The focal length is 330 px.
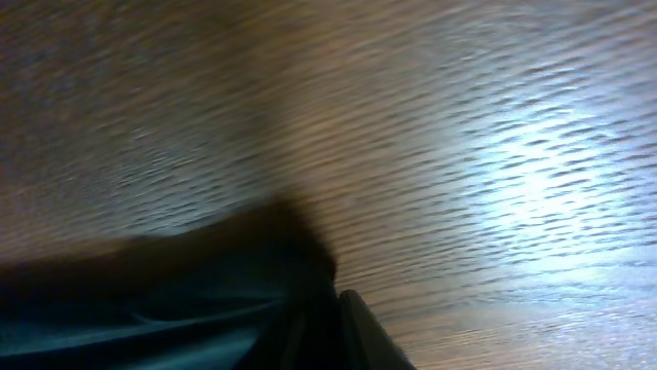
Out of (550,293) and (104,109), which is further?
(550,293)

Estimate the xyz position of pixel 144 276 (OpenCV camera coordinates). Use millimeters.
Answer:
(-58, 30, 105)

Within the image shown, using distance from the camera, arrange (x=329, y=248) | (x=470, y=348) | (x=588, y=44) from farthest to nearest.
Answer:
(x=470, y=348) → (x=329, y=248) → (x=588, y=44)

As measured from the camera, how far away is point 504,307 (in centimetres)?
10.5

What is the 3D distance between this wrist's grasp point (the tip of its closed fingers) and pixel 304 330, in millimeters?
26

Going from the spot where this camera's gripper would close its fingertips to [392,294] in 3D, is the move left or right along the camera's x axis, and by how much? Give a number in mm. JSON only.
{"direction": "right", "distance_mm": 21}

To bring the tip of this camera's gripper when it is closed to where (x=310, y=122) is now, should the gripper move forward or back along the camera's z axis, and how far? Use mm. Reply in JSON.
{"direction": "back", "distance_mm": 19}

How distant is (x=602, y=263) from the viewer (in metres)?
0.094

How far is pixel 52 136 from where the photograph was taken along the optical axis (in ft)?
0.262

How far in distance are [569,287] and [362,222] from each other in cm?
6.8

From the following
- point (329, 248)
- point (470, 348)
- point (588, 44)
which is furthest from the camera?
point (470, 348)

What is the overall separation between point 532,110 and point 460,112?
16mm

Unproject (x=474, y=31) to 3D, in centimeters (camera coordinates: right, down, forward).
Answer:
(2.9, -3.0, 6.5)

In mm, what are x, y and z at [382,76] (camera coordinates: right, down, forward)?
(12, -23, 70)

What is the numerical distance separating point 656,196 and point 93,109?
13.7cm

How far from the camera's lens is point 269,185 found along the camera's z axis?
85 millimetres

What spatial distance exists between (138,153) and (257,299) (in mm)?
58

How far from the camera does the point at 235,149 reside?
3.15 inches

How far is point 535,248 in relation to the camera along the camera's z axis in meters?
0.092

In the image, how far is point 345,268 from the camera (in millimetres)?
99

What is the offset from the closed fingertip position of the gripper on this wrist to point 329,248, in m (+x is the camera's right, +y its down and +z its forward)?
(0.001, -0.017, 0.000)

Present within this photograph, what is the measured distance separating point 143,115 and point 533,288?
11.8cm

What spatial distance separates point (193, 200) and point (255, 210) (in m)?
0.016

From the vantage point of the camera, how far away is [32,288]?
11.1 cm

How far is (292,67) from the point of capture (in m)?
0.070

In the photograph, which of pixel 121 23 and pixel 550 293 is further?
pixel 550 293
